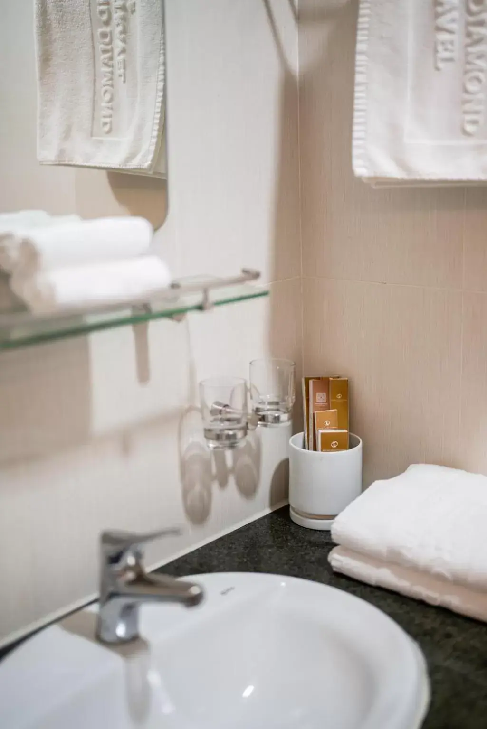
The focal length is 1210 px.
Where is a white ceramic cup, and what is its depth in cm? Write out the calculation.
Position in the image: (323, 482)
Edges: (300, 526), (350, 433)
Size in pixels = sqrt((350 - 300)**2 + (526 - 433)**2) = 106 px
Real size ~ 14.3 cm
Depth = focal length * real size / size in pixels = 1210 * 14.3 / 106 = 163.2 cm
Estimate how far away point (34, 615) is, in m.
1.446
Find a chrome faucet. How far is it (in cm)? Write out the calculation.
Position in the image: (133, 586)
Edges: (118, 643), (148, 534)
Size in pixels = sqrt((148 - 118)**2 + (643 - 534)**2) = 113 px
Real size ~ 12.4 cm
Depth = focal length * real size / size in pixels = 1210 * 12.4 / 113 = 132.8 cm
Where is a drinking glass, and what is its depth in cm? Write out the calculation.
Position in the image: (272, 390)
Edges: (272, 359), (273, 424)
Size in pixels = sqrt((273 - 272)**2 + (424 - 359)**2) = 65 px
Real size ~ 8.7 cm
Depth = focal length * real size / size in pixels = 1210 * 8.7 / 65 = 162.0 cm
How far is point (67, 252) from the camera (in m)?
1.271
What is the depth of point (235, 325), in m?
1.626
